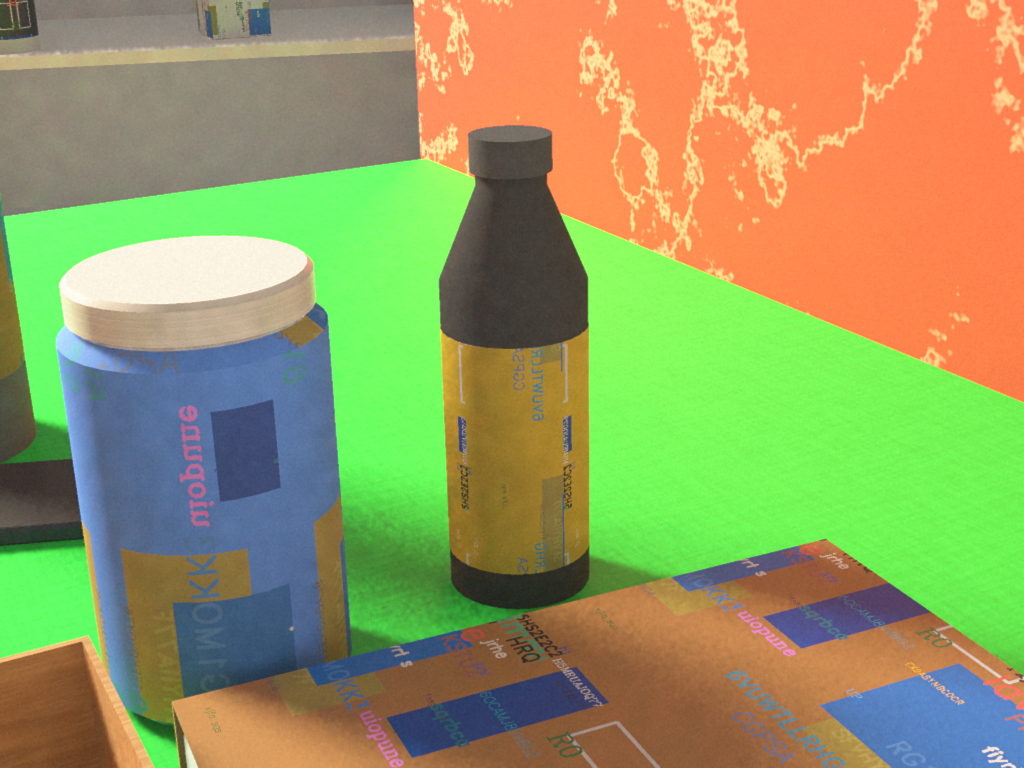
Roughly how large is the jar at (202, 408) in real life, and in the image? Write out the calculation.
True size ≈ 14.9 cm
Opposite edges: (178, 238), (243, 683)
Size in the image = √((243 - 178)² + (683 - 238)²) = 450 px
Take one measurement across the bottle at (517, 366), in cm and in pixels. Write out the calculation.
True size ≈ 5.3 cm
Opposite edges: (442, 367), (588, 366)
Size in the image = √((588 - 442)² + (367 - 366)²) = 146 px
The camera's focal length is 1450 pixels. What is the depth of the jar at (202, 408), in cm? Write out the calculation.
Depth = focal length · true size / size in the image = 1450 · 14.9 / 450 = 48.0 cm
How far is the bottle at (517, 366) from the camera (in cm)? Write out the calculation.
Depth = focal length · true size / size in the image = 1450 · 5.3 / 146 = 52.6 cm
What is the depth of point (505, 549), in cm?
54.0
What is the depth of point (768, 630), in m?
0.477
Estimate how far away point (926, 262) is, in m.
0.771
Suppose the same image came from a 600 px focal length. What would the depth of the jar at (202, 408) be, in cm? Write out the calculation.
Depth = focal length · true size / size in the image = 600 · 14.9 / 450 = 19.9 cm
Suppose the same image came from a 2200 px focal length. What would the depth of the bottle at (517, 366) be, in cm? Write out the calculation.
Depth = focal length · true size / size in the image = 2200 · 5.3 / 146 = 79.9 cm
